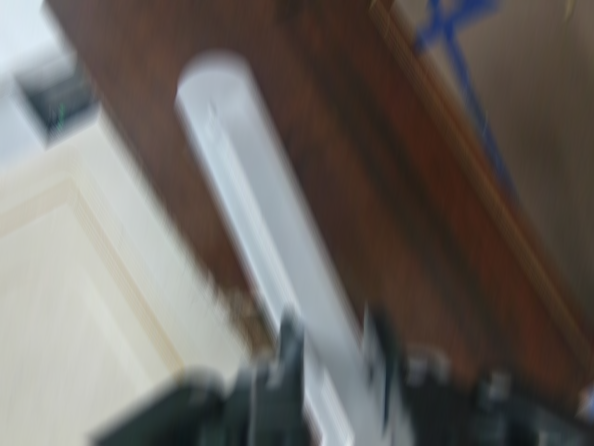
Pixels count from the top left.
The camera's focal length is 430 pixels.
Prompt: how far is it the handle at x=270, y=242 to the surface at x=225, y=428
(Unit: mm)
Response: 54 millimetres

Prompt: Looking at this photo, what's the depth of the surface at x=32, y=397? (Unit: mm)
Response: 258 millimetres

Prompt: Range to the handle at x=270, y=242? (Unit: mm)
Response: 135 millimetres

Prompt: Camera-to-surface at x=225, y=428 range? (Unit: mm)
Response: 102 millimetres

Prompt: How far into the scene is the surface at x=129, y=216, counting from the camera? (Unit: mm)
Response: 272 millimetres

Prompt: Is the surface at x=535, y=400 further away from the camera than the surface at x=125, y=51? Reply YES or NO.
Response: NO

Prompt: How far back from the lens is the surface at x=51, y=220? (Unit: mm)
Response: 266 millimetres

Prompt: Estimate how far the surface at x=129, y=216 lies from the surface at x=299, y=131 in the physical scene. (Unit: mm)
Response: 140 millimetres

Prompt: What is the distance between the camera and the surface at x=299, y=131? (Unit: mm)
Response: 189 millimetres

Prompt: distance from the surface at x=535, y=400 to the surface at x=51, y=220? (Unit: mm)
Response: 270 millimetres

